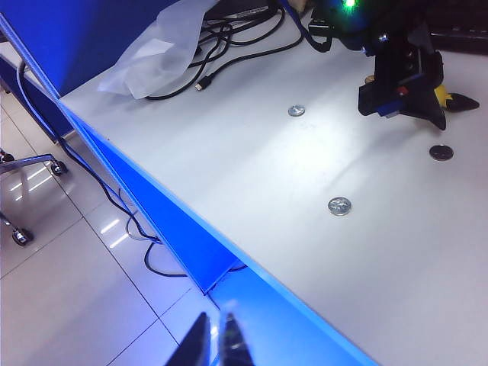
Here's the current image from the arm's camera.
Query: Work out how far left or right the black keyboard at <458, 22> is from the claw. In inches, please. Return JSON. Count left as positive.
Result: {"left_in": -9.0}
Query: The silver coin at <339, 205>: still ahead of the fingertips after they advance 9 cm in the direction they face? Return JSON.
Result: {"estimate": true}
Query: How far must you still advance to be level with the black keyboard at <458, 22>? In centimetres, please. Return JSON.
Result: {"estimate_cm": 35.3}
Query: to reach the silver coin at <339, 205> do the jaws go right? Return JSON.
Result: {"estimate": true}
